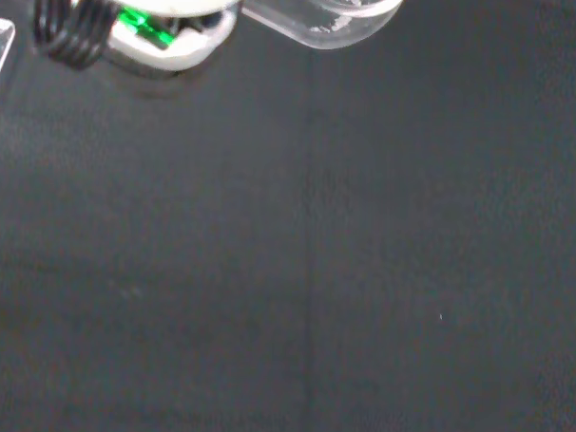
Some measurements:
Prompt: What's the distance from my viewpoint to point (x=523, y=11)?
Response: 21.5 in

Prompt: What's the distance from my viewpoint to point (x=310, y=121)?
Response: 16.2 in

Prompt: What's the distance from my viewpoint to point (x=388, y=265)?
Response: 14.4 in

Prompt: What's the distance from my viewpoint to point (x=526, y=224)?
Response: 16.3 in

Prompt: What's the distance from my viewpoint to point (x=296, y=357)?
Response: 12.6 in

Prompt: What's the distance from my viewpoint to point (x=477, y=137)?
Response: 17.6 in

